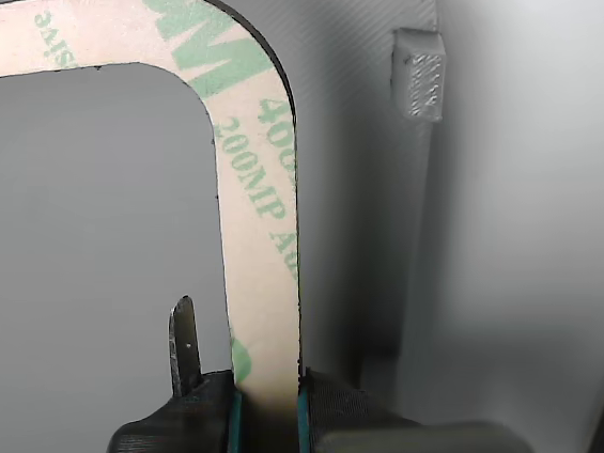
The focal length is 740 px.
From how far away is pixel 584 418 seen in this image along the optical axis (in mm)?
227

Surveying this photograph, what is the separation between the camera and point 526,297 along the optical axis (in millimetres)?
210

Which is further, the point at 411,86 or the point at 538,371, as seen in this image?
the point at 538,371

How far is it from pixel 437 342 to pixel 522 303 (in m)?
0.029

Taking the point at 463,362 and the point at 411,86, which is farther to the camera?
the point at 463,362

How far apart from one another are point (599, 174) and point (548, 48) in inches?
1.55

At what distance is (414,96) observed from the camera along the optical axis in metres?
0.127

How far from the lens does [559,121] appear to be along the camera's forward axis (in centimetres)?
18.6

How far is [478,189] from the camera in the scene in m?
0.197

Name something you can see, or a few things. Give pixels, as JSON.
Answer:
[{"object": "gray box floor", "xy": [88, 258]}]

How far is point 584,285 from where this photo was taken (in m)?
0.206

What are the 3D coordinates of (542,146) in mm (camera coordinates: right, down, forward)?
(65, -22, 190)

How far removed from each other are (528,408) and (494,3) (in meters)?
0.132

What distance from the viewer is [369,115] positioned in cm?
15.5

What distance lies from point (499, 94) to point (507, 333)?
75 mm

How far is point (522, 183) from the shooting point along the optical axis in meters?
0.195

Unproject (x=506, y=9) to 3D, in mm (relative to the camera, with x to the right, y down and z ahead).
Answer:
(52, -56, 175)
